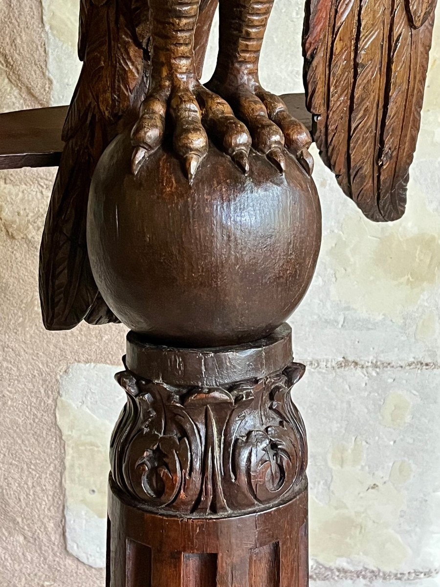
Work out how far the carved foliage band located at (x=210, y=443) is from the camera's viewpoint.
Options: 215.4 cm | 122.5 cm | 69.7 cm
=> 122.5 cm
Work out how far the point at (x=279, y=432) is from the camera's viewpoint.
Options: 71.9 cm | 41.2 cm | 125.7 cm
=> 125.7 cm
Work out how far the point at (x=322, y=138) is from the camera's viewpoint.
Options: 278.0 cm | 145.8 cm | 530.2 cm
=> 145.8 cm
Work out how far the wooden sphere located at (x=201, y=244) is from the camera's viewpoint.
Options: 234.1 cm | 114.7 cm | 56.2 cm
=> 114.7 cm
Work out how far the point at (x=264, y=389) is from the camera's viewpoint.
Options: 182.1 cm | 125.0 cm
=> 125.0 cm
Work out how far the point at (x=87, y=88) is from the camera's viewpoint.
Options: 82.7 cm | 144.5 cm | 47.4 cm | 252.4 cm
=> 144.5 cm
